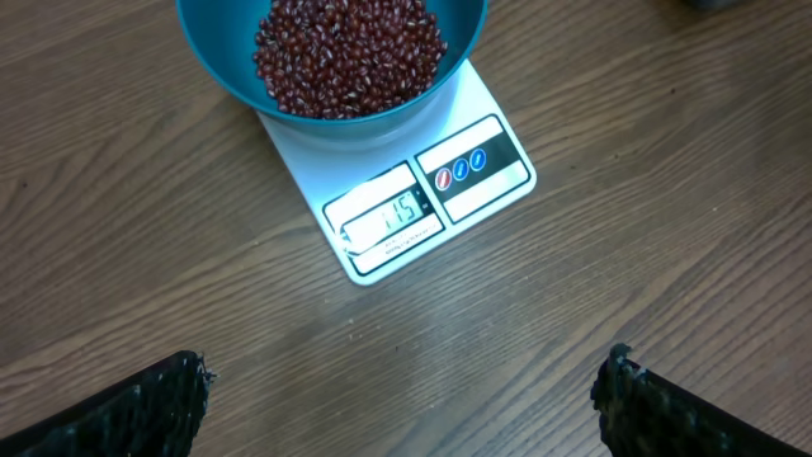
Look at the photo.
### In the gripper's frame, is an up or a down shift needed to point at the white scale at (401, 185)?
down

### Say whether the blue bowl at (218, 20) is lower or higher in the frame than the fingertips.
higher

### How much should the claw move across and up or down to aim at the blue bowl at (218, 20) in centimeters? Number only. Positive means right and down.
-11.4, -7.7

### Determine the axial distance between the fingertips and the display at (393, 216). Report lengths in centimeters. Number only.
19.0

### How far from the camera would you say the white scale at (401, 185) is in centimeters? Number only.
28.8

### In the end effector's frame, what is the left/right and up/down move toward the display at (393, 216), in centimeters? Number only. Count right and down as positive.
-0.9, 4.5

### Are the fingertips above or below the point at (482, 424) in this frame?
above

